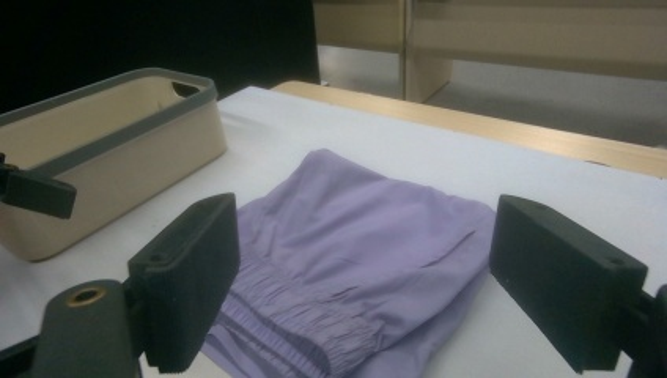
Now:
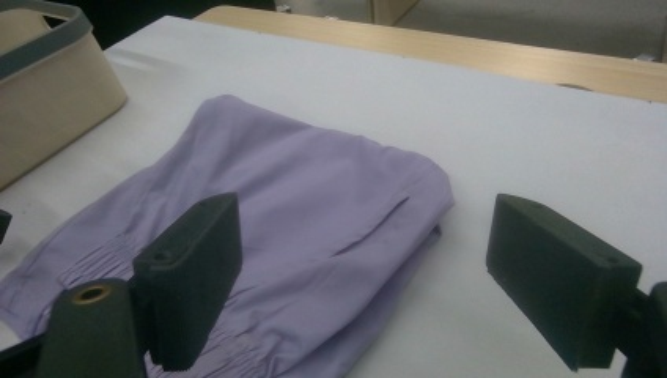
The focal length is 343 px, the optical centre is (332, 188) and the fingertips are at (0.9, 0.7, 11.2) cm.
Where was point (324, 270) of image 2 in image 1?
[414, 276]
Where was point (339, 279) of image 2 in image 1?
[426, 283]
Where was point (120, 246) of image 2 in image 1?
[248, 252]
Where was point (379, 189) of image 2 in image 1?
[448, 225]
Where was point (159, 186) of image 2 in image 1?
[272, 212]
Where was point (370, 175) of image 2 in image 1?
[440, 215]
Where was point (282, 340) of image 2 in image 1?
[385, 324]
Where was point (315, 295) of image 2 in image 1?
[408, 294]
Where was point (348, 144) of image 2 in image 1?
[420, 191]
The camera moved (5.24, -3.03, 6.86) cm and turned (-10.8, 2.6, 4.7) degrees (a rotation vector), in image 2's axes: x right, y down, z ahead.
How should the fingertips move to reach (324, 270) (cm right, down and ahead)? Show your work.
Same point in image 1: (414, 276)
Lens distortion: small
With the camera's turn undone = (414, 276) rotated by (10.8, -2.6, -4.7) degrees = (400, 203)
Shift in x = 400 - 324 = 76 px
Pixels from centre = 400 - 332 = 68 px
Depth = (focal length * move right - pixels from centre * move ahead) / shift = (343 * 5.24 - 68 * 6.86) / 76 = (1797.32 - 466.48) / 76 = 1330.84 / 76 = 17.5 cm
Right of the camera = (x - centre x) * depth / focal length = (324 - 332) * 17.5 / 343 = -0.4 cm
Down from the camera = (y - centre y) * depth / focal length = (270 - 188) * 17.5 / 343 = 4.2 cm
From the fingertips = (right, down, depth) - fingertips = (-0.4, 4.2, 17.5) - (0.9, 0.7, 11.2) = (-1.3, 3.5, 6.3) cm
Between the fingers? no
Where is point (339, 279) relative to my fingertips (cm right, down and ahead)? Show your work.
Same point in image 1: (426, 283)
Lens distortion: small
With the camera's turn undone = (426, 283) rotated by (10.8, -2.6, -4.7) degrees = (411, 209)
Shift in x = 411 - 339 = 72 px
Pixels from centre = 411 - 332 = 79 px
Depth = (focal length * move right - pixels from centre * move ahead) / shift = (343 * 5.24 - 79 * 6.86) / 72 = (1797.32 - 541.94) / 72 = 1255.38 / 72 = 17.4 cm
Right of the camera = (x - centre x) * depth / focal length = (339 - 332) * 17.4 / 343 = 0.4 cm
Down from the camera = (y - centre y) * depth / focal length = (279 - 188) * 17.4 / 343 = 4.6 cm
From the fingertips = (right, down, depth) - fingertips = (0.4, 4.6, 17.4) - (0.9, 0.7, 11.2) = (-0.5, 3.9, 6.2) cm
Between the fingers? no
